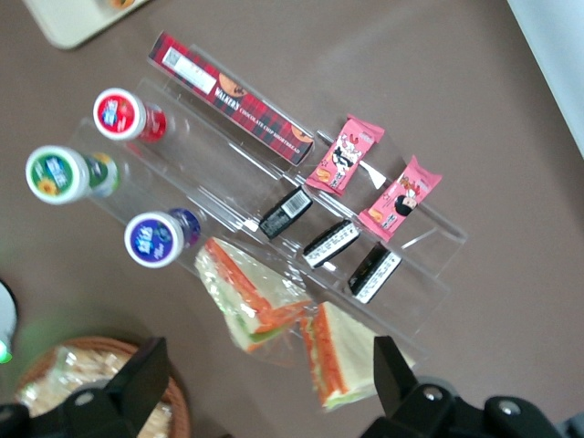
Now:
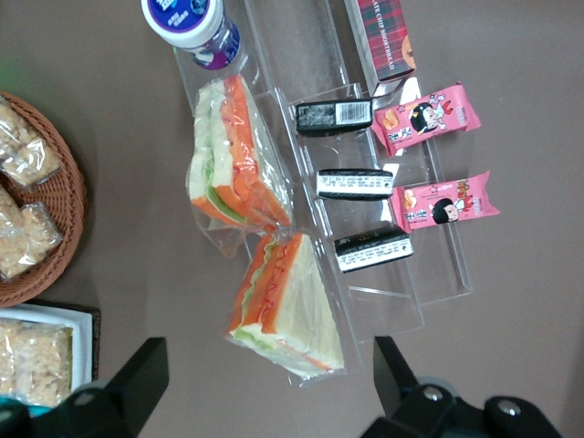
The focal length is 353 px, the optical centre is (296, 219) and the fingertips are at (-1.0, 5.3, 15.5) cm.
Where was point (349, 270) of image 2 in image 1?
[370, 299]
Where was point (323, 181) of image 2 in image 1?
[310, 257]
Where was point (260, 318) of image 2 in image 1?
[334, 385]
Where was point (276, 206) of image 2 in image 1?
[295, 304]
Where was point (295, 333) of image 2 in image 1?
[361, 378]
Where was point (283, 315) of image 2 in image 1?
[347, 374]
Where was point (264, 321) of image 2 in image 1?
[338, 386]
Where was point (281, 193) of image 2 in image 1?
[292, 294]
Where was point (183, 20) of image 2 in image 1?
[163, 250]
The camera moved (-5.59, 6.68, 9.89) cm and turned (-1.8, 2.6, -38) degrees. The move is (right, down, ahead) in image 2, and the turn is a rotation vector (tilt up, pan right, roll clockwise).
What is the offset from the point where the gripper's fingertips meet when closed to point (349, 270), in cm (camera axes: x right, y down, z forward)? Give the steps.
Same point in image 1: (370, 299)
Lens distortion: small
Without the rotation = (370, 299) rotated by (1.8, -2.6, 38) degrees = (294, 311)
Shift in x = 294 - 349 = -55 px
Pixels from centre = 294 - 296 = -2 px
Depth = (focal length × move right - pixels from centre × move ahead) / shift = (353 × (-5.59) - (-2) × 9.89) / (-55) = (-1973.27 - (-19.78)) / (-55) = -1953.49 / (-55) = 35.5 cm
Right of the camera = (x - centre x) × depth / focal length = (349 - 296) × 35.5 / 353 = 5.3 cm
Down from the camera = (y - centre y) × depth / focal length = (270 - 219) × 35.5 / 353 = 5.1 cm
From the fingertips = (right, down, depth) - fingertips = (5.3, 5.1, 35.5) - (-1.0, 5.3, 15.5) = (6.3, -0.2, 20.0) cm
Between the fingers? no
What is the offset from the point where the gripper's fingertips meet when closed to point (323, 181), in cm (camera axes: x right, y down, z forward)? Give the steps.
Same point in image 1: (310, 257)
Lens distortion: small
Without the rotation = (310, 257) rotated by (1.8, -2.6, 38) degrees = (272, 242)
Shift in y = 242 - 181 = 61 px
Pixels from centre = 242 - 219 = 23 px
Depth = (focal length × move down - pixels from centre × move ahead) / shift = (353 × 6.68 - 23 × 9.89) / 61 = (2358.04 - 227.47) / 61 = 2130.57 / 61 = 34.9 cm
Right of the camera = (x - centre x) × depth / focal length = (323 - 296) × 34.9 / 353 = 2.7 cm
Down from the camera = (y - centre y) × depth / focal length = (181 - 219) × 34.9 / 353 = -3.8 cm
From the fingertips = (right, down, depth) - fingertips = (2.7, -3.8, 34.9) - (-1.0, 5.3, 15.5) = (3.7, -9.1, 19.4) cm
Between the fingers? no
